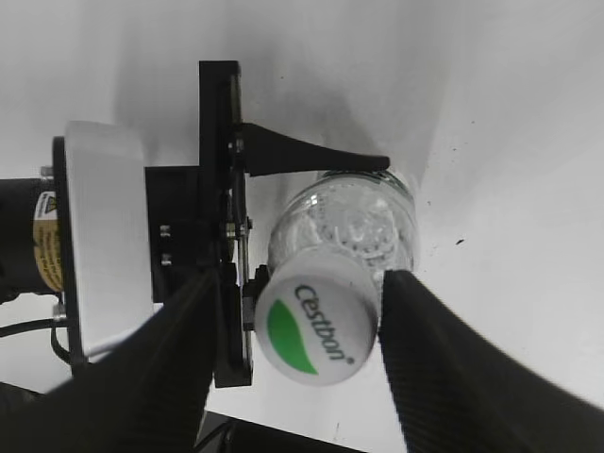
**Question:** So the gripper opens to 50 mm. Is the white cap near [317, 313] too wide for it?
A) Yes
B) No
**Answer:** B

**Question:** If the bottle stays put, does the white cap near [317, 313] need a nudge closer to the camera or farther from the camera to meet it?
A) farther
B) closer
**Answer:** A

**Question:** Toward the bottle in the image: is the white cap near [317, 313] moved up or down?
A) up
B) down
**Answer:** A

